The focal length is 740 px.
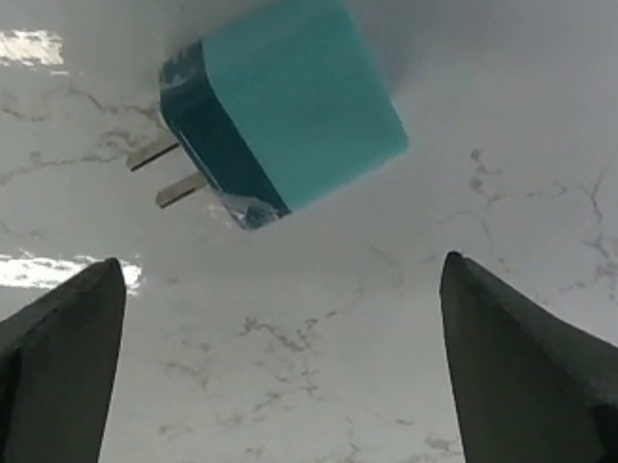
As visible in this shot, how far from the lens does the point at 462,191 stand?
0.211 m

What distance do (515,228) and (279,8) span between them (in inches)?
4.05

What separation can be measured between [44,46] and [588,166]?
0.151 meters

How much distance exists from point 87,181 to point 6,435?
0.359ft

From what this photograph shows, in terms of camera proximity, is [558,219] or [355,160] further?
[558,219]

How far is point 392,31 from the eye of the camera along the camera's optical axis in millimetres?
178

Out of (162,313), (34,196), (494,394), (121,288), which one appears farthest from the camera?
(162,313)

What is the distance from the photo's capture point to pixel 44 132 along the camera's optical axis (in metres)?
0.180

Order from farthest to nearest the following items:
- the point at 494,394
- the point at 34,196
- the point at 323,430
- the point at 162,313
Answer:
the point at 323,430, the point at 162,313, the point at 34,196, the point at 494,394

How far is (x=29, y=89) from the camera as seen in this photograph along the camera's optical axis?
0.564ft

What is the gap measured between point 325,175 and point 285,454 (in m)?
0.141

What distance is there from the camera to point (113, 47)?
169mm

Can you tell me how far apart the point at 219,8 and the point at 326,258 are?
0.272ft

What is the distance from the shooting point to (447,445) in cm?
28.5

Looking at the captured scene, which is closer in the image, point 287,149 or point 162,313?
point 287,149

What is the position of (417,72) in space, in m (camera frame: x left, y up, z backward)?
(-0.027, 0.040, -0.186)

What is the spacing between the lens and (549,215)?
22.2 centimetres

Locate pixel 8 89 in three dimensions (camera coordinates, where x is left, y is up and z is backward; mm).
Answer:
(71, 34, -171)

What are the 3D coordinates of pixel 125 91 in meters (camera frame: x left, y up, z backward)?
(0.045, 0.034, -0.176)

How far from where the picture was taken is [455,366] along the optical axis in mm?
139

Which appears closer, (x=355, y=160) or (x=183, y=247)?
(x=355, y=160)

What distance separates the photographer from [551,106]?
0.650ft
